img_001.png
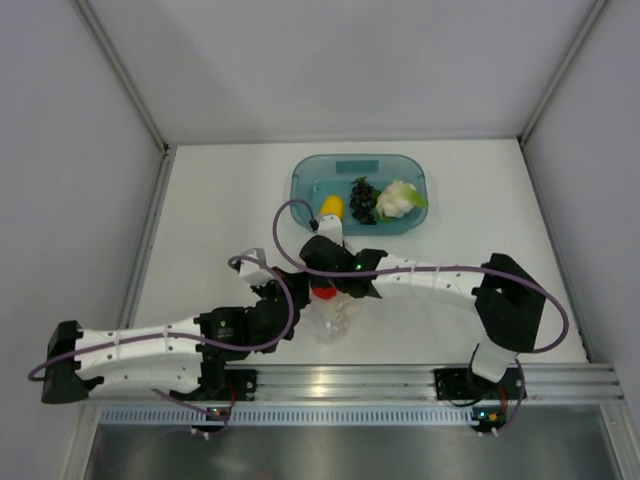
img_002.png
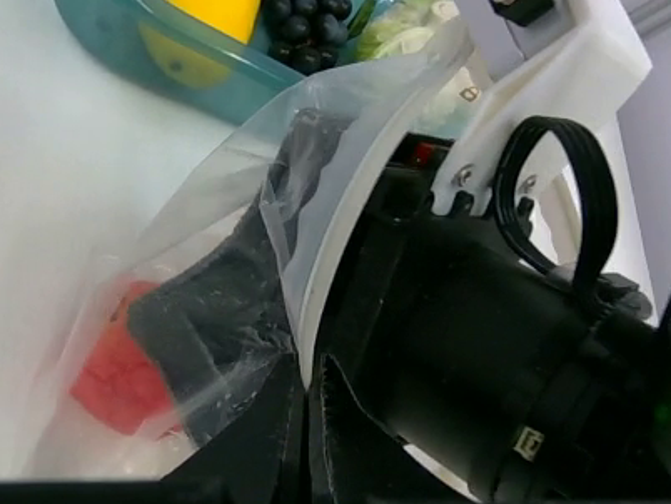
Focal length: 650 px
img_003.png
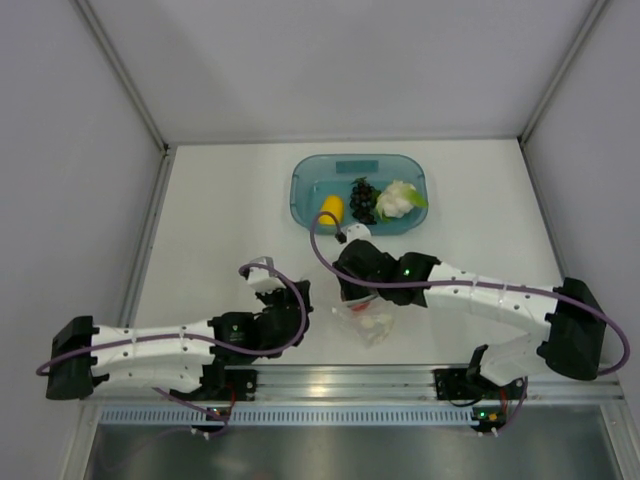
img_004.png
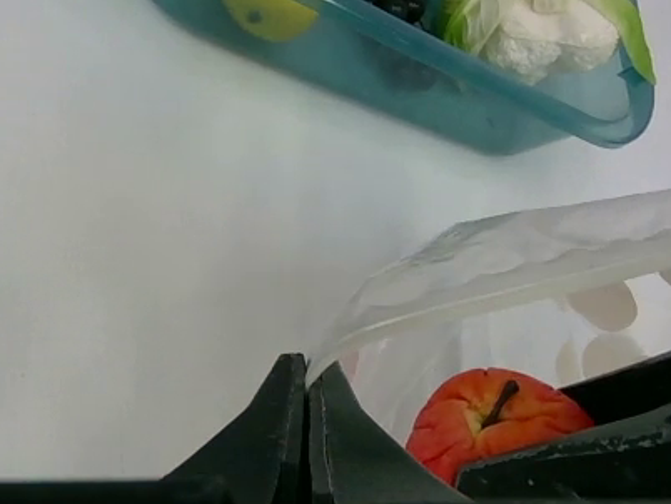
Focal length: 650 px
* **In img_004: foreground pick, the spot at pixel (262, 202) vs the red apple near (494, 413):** the red apple near (494, 413)
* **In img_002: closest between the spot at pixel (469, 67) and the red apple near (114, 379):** the spot at pixel (469, 67)
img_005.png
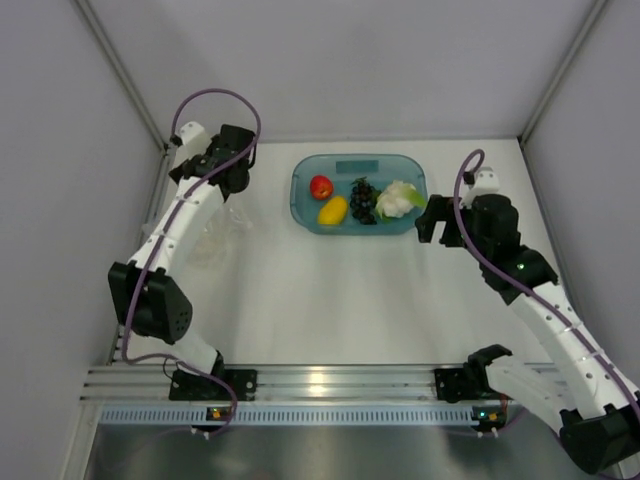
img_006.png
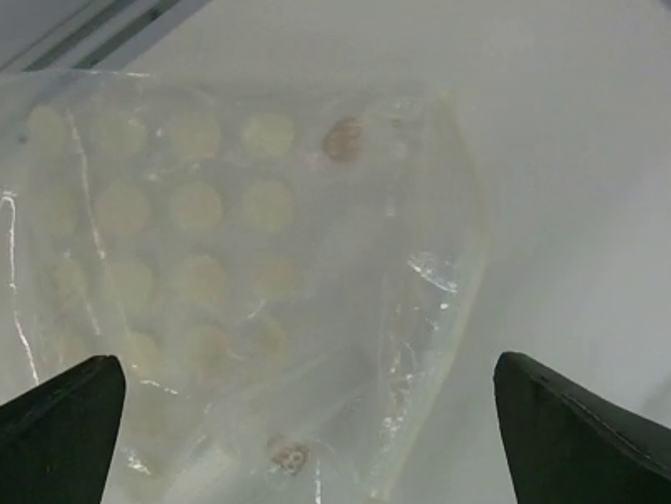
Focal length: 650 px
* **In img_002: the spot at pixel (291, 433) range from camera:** 96 millimeters
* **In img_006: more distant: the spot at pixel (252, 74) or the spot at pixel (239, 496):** the spot at pixel (252, 74)
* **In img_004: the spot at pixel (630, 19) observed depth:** 419 millimeters
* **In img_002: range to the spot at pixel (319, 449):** 90 millimeters
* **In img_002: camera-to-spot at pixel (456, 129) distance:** 164 millimeters
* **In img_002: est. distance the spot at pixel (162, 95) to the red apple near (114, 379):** 178 millimeters
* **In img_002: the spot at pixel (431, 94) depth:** 152 millimeters
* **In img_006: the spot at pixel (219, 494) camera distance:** 357 millimeters
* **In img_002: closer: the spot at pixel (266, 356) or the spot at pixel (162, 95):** the spot at pixel (266, 356)
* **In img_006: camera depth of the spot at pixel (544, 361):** 388 millimeters
